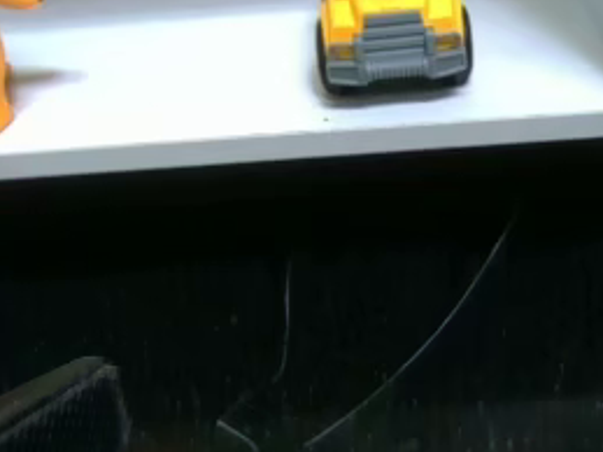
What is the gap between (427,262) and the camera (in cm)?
37.5

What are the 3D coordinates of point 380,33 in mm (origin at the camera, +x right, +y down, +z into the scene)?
(32, -76, 294)

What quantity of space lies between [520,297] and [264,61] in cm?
16.4

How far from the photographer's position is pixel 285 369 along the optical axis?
1.087 ft

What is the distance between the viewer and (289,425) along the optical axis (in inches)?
12.04

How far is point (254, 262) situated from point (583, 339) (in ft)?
0.56

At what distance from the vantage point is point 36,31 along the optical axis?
0.44 meters

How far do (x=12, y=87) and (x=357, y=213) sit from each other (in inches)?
7.06

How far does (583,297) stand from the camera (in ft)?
1.09

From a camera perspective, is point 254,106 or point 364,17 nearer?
point 364,17

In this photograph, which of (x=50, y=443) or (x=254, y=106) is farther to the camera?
(x=254, y=106)

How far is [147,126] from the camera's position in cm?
32.6

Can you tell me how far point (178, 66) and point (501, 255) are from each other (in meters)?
0.18

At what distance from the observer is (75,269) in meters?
0.42

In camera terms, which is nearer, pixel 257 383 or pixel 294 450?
pixel 294 450

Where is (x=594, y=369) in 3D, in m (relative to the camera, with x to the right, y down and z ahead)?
(0.120, 0.059, 0.296)

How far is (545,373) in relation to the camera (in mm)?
300

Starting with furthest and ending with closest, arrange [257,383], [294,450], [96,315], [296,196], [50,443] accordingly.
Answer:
[296,196]
[96,315]
[257,383]
[294,450]
[50,443]

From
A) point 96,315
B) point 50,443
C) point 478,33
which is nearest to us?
point 50,443

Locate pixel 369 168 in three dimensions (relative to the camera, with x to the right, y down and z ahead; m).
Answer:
(0.042, -0.035, 0.457)

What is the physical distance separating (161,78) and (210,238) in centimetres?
9.6

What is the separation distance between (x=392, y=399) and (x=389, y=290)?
70 millimetres

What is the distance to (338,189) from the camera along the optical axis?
0.44 m
